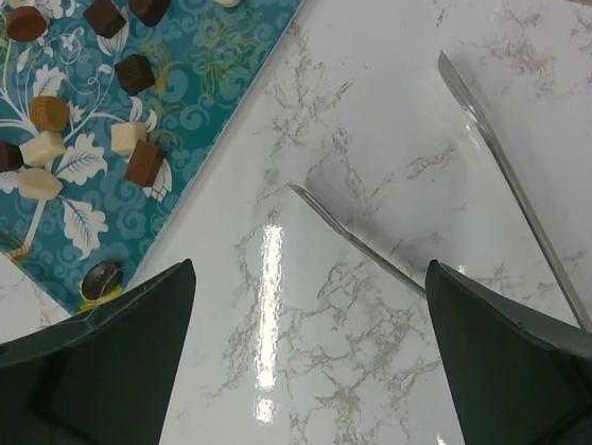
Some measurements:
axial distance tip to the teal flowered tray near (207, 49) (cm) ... 24.9
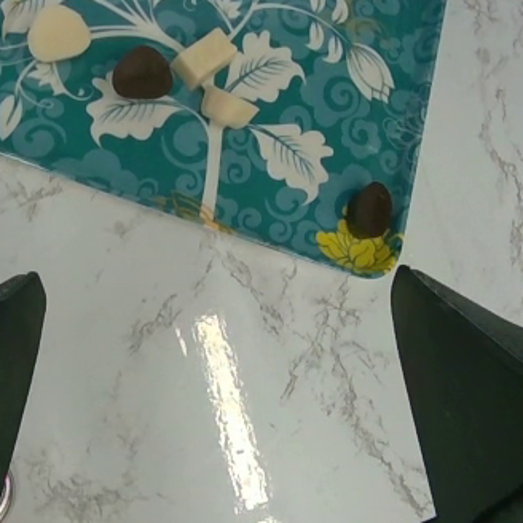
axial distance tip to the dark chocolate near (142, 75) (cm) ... 19.4
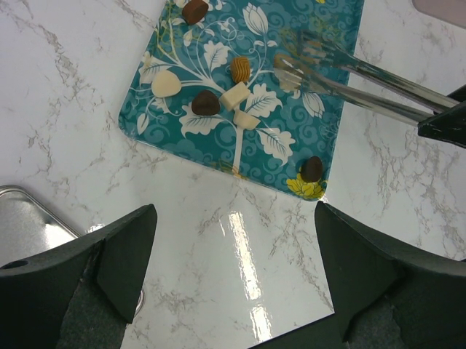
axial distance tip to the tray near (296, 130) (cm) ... 21.0
